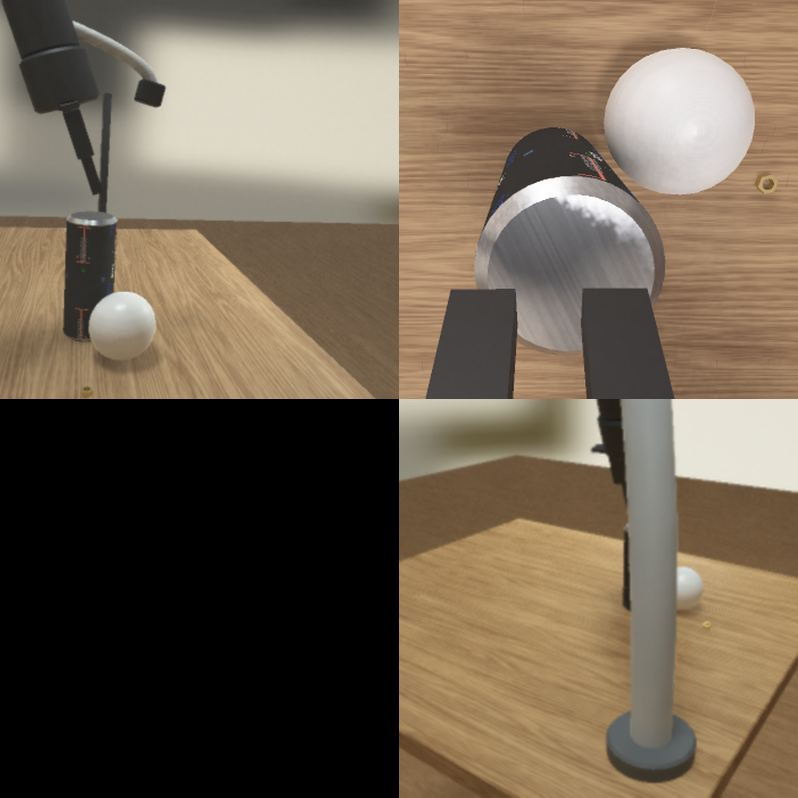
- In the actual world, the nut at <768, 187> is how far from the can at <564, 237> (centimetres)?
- 18.0cm
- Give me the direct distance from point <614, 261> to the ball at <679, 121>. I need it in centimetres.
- 8.3cm
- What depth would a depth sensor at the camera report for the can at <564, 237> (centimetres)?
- 12.7cm
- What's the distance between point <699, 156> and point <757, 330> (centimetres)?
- 14.7cm
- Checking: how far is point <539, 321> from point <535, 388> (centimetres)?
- 17.8cm
